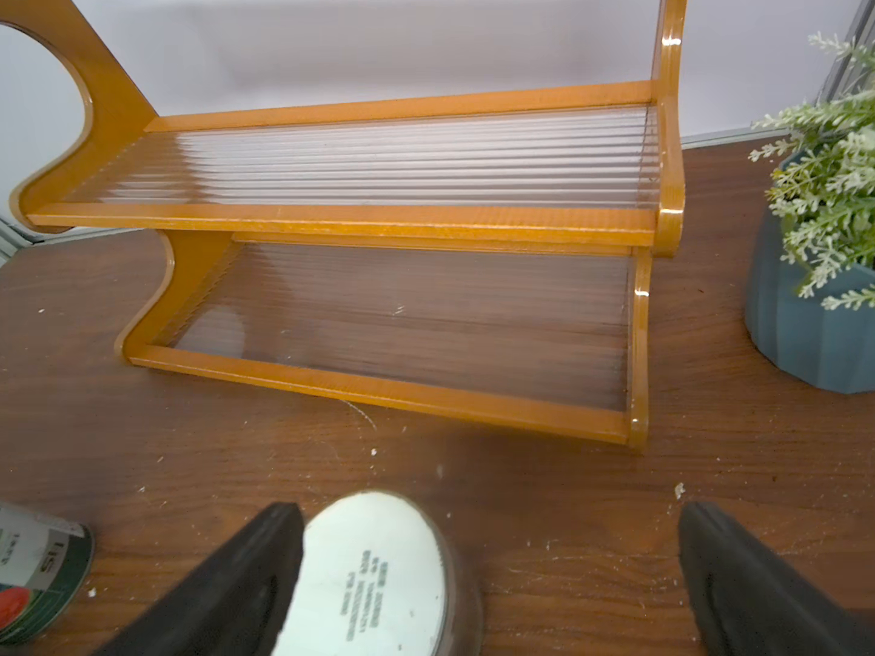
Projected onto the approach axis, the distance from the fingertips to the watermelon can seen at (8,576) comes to 9.5 cm.
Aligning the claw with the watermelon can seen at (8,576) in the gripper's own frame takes 30.1 cm left and 18.1 cm down.
